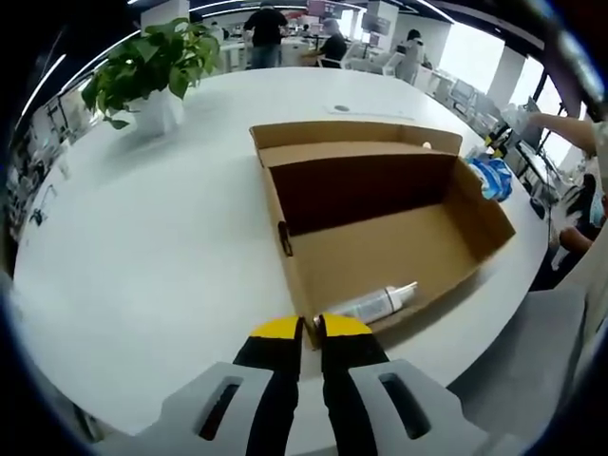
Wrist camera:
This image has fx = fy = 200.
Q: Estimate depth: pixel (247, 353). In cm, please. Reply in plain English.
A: Pixel (247, 353) sits 6.9 centimeters from the camera.
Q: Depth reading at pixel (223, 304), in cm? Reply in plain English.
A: Along the camera's viewing axis, pixel (223, 304) is 18.4 centimeters out.
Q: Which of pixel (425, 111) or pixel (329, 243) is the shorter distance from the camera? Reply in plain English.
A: Between pixel (425, 111) and pixel (329, 243), the one more in the foreground is pixel (329, 243).
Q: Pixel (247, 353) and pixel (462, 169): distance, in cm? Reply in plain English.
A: The direct distance between pixel (247, 353) and pixel (462, 169) works out to 34.2 centimeters.
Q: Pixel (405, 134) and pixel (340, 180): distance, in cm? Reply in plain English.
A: Pixel (340, 180) lies at a distance from pixel (405, 134) of about 24.9 centimeters.
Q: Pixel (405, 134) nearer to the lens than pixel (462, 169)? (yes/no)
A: No
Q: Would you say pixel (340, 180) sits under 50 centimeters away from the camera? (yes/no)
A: Yes
